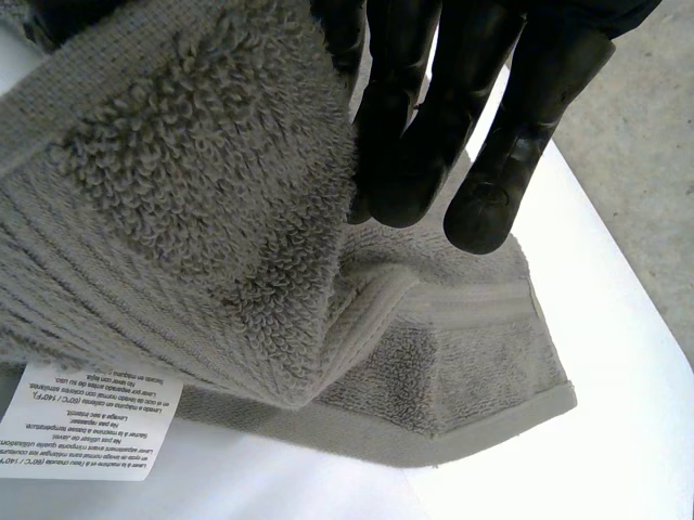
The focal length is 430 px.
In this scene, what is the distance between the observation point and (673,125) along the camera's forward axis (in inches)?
20.64

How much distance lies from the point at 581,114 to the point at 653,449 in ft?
1.385

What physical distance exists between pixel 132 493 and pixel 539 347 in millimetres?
273

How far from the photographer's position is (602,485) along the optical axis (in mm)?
313

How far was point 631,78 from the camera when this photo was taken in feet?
1.763

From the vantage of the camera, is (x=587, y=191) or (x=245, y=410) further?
(x=587, y=191)

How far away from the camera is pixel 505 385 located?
26.5cm

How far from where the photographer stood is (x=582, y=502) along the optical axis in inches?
11.33

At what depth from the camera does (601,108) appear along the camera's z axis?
567 millimetres

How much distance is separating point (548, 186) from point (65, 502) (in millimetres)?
538

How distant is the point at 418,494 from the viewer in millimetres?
204

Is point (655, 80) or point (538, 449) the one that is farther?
point (655, 80)

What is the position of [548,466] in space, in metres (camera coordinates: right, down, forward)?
(0.135, 0.138, 0.278)

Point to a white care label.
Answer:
[88,416]

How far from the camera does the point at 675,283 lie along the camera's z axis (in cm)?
57.1

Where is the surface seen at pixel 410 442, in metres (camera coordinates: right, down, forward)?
(0.033, 0.090, 0.206)

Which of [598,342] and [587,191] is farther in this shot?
[587,191]

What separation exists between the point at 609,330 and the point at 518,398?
0.248 metres
